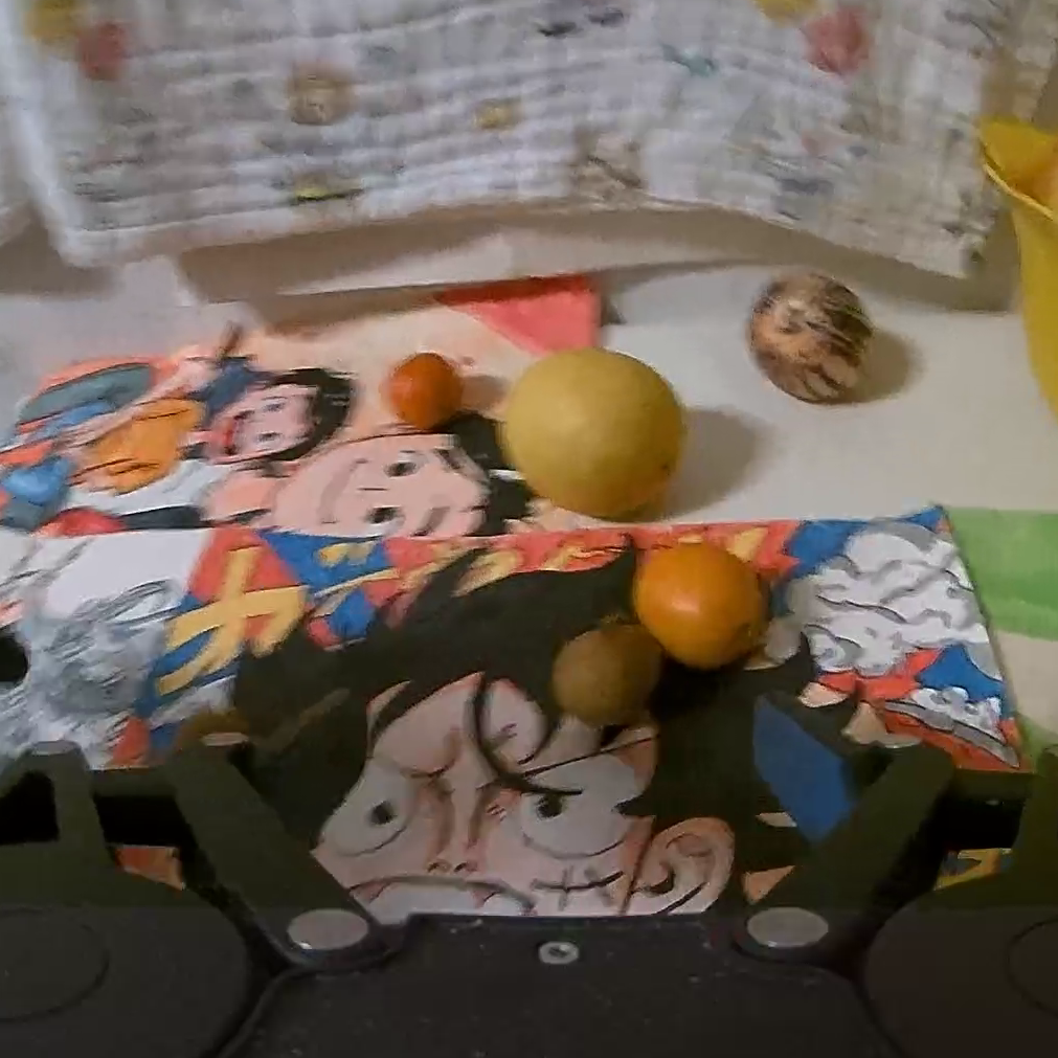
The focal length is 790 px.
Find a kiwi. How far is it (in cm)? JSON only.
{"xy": [605, 674], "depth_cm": 19.2}
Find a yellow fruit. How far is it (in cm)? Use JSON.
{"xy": [593, 429], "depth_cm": 24.2}
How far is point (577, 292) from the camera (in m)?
0.362
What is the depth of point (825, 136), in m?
0.270
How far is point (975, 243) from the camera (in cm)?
29.3
